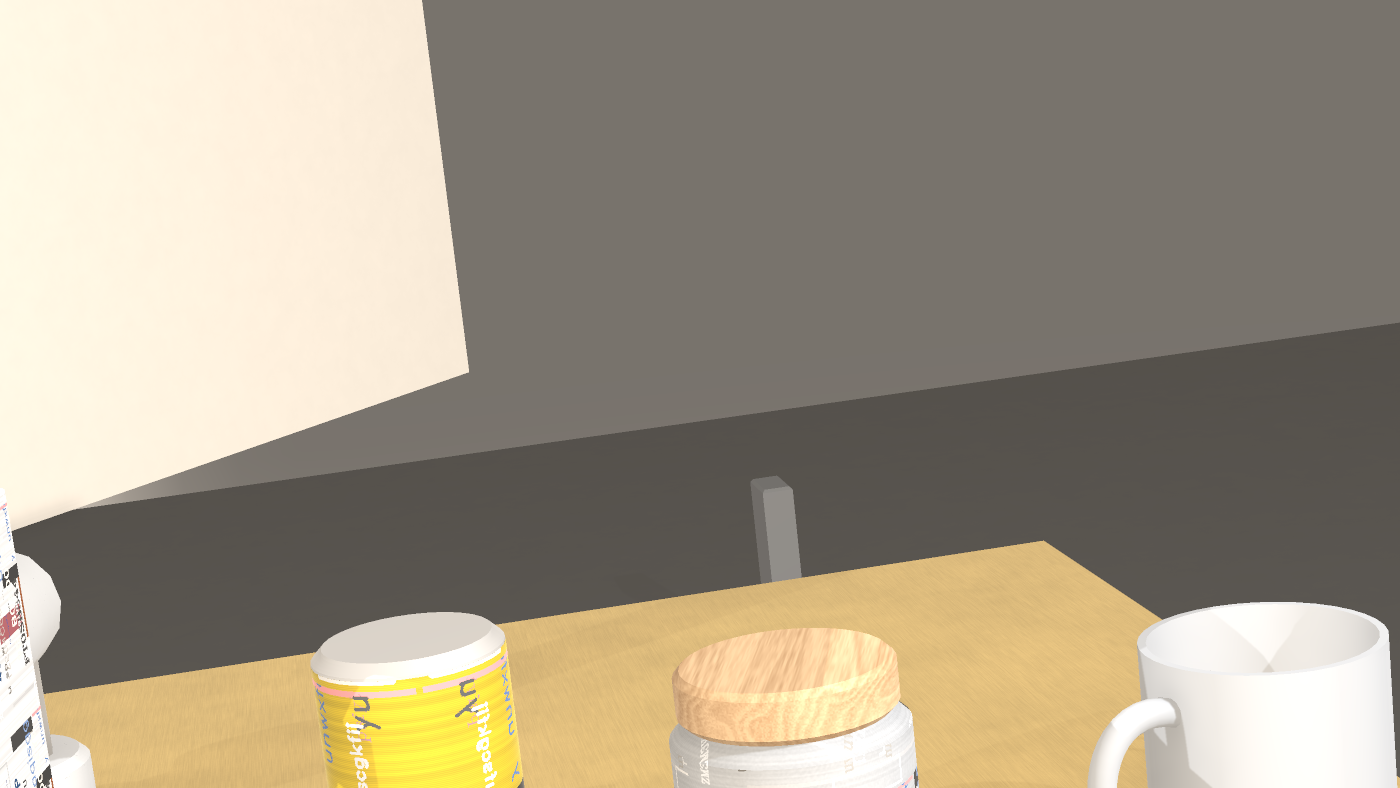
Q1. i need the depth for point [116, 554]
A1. approx. 4.49 m

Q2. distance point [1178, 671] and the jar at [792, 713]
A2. approx. 0.21 m

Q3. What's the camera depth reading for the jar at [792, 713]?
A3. approx. 0.62 m

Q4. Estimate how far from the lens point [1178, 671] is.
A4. approx. 0.77 m

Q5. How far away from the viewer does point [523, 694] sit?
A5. approx. 1.11 m

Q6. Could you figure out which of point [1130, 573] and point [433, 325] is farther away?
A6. point [433, 325]

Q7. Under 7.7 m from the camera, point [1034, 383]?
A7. yes

